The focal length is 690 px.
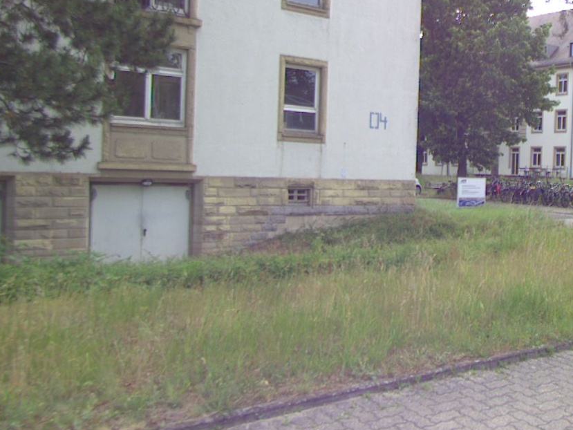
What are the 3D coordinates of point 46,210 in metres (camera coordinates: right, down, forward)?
(-5.15, -0.12, 16.24)

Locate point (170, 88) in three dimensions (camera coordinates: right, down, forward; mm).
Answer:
(-3137, -3396, 19757)

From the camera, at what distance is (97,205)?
17110mm

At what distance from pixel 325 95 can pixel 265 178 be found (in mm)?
2903

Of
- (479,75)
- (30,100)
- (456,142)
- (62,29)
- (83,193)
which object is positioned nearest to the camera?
(30,100)

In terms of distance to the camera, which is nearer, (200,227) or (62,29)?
(62,29)

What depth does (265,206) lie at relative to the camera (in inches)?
738

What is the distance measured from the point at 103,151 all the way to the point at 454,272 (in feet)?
37.4

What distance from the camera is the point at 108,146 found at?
54.9ft

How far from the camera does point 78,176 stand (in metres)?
16.5

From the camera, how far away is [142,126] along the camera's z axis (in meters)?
17.1

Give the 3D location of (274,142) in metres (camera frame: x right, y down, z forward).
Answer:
(-0.28, -1.88, 18.82)

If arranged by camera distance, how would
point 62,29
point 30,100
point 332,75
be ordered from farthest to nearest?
1. point 332,75
2. point 62,29
3. point 30,100

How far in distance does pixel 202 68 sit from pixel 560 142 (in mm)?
53718

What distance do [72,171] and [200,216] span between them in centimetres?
318

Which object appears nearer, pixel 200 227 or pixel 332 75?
pixel 200 227

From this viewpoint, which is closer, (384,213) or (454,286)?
(454,286)

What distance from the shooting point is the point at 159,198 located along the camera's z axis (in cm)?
1783

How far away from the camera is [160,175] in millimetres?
17387

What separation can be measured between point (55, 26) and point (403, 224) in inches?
427

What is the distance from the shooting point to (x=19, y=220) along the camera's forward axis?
16.0 meters

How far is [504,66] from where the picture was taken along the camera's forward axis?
32.5m

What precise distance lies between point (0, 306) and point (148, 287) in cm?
153
